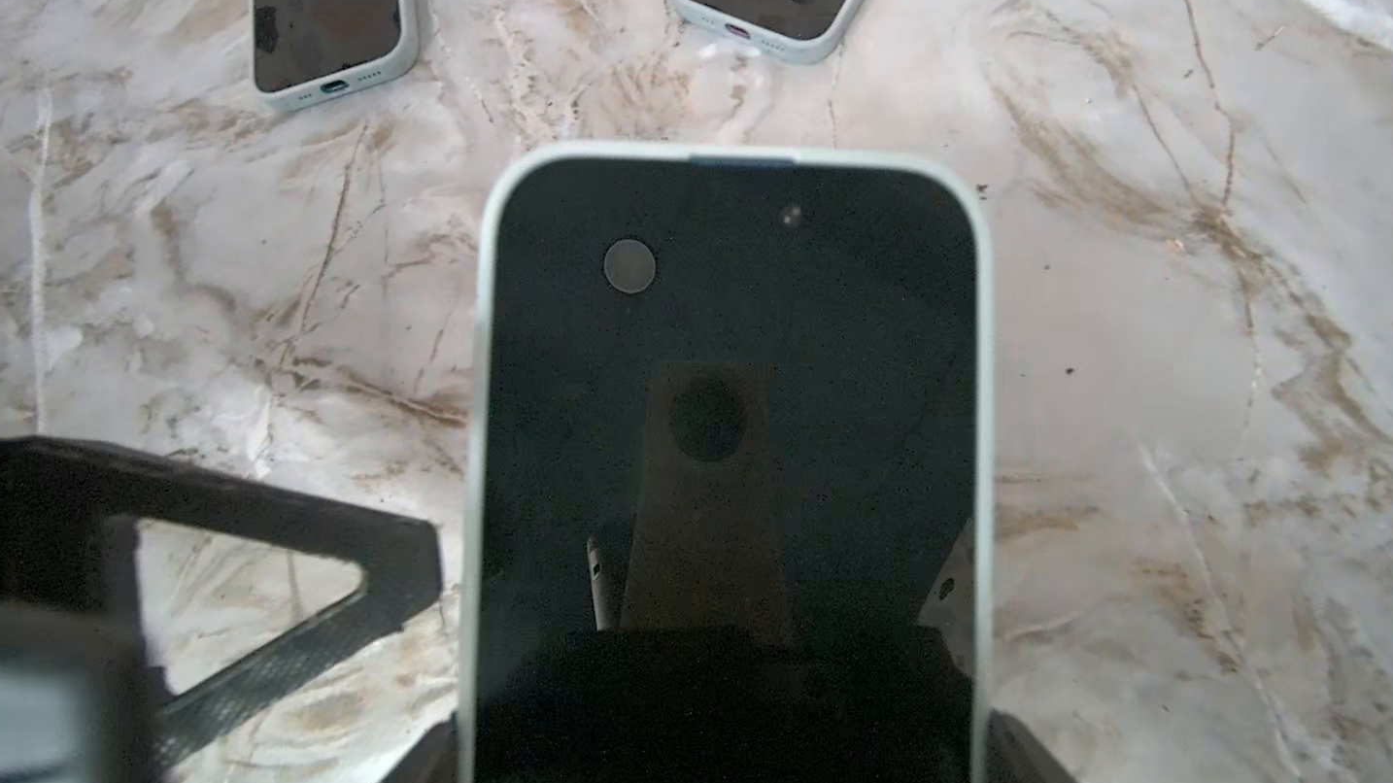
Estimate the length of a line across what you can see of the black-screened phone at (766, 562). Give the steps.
True size ≈ 6.8 cm
Edge pixels: (479, 559), (968, 565)
Size in the image = √((968 - 479)² + (565 - 559)²) = 489 px
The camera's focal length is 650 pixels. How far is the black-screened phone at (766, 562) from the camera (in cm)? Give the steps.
Depth = focal length · true size / size in the image = 650 · 6.8 / 489 = 9.0 cm
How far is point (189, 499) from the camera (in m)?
0.124
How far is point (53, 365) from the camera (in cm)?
26.9
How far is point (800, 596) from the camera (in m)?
0.090
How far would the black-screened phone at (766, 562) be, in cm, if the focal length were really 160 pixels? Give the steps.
Depth = focal length · true size / size in the image = 160 · 6.8 / 489 = 2.2 cm
